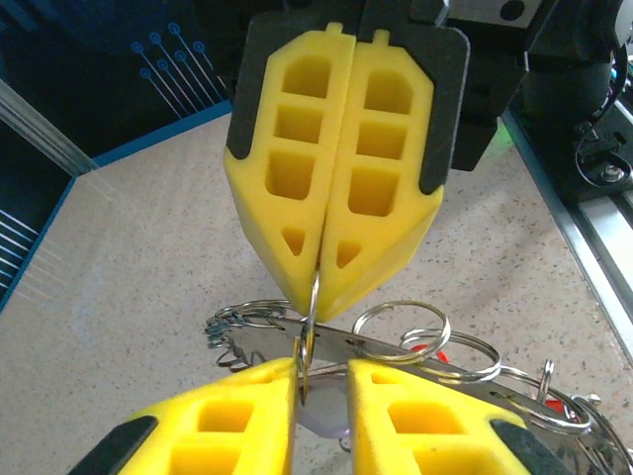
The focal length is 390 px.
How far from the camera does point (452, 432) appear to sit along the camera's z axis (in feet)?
0.204

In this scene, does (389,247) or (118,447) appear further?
(389,247)

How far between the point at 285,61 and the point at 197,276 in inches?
14.56

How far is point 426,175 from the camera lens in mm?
85

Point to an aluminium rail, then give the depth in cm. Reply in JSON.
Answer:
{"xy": [593, 247], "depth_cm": 27.0}

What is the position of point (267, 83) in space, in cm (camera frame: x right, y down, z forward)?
(-1.1, -3.6, 8.9)

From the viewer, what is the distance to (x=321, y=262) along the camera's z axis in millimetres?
84

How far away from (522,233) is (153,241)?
423 millimetres

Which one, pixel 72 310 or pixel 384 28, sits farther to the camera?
pixel 72 310

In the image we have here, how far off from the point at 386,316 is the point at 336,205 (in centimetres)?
23.7

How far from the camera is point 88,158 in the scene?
77.3cm

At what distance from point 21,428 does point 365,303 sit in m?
0.386

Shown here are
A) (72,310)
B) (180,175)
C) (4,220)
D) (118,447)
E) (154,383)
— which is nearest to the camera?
(118,447)

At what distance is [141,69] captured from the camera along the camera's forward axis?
0.641m

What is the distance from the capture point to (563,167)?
1.011 ft

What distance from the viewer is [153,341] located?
394 mm

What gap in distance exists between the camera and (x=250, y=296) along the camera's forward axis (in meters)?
0.377

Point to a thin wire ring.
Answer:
(313, 302)

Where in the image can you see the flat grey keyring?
[381,348]

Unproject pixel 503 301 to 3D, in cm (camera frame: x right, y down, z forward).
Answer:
(13.5, 4.6, 27.5)
